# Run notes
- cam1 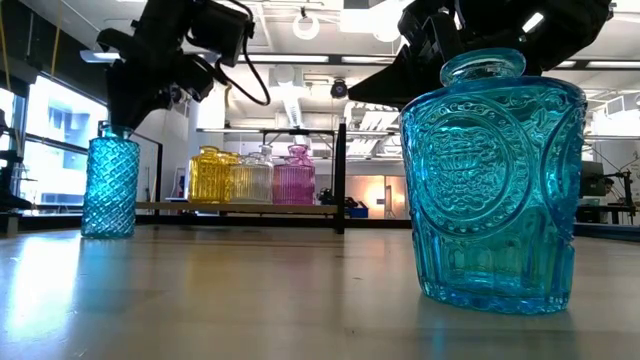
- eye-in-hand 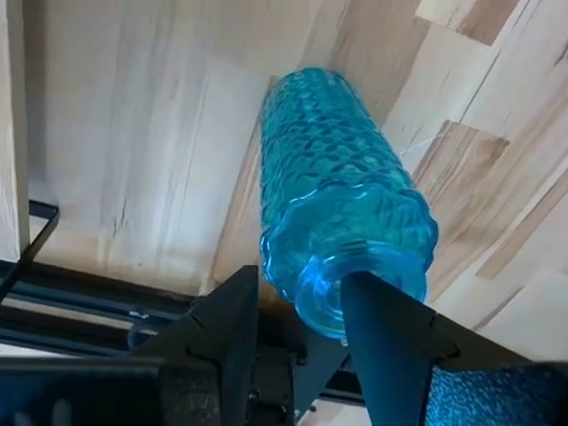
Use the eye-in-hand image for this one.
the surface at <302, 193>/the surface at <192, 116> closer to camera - the surface at <302, 193>
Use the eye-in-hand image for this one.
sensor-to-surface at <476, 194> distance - 24.6 cm
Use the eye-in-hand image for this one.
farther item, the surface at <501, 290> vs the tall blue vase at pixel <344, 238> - the surface at <501, 290>
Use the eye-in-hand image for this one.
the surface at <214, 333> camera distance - 6.5 cm
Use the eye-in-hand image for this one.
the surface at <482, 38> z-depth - 19.3 cm
